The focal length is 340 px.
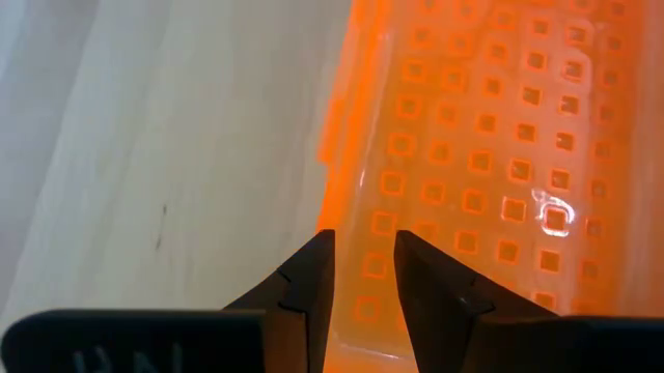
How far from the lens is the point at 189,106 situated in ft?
0.571

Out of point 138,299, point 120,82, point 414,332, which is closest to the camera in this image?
point 414,332

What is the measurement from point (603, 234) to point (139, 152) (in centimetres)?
22.0

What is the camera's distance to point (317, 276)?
7.3cm

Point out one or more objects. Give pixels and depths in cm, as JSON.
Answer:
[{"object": "orange lid", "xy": [488, 155], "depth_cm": 14.8}]

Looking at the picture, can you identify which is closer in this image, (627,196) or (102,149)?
(627,196)

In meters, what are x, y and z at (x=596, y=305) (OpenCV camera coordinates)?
(0.107, 0.047, 0.136)

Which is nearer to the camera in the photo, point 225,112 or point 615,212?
point 615,212

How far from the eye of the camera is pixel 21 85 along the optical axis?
18.9cm

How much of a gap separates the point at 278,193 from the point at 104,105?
0.364 feet

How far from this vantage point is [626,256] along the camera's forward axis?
0.137 metres

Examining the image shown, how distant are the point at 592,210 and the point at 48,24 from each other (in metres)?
0.302

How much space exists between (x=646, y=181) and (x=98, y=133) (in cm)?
26.3

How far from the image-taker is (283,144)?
0.540ft

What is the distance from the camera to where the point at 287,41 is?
17.4cm

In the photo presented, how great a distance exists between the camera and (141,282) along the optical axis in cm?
16.2

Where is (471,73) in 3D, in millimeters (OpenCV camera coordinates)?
(63, -54, 155)

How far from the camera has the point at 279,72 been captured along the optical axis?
0.171 meters
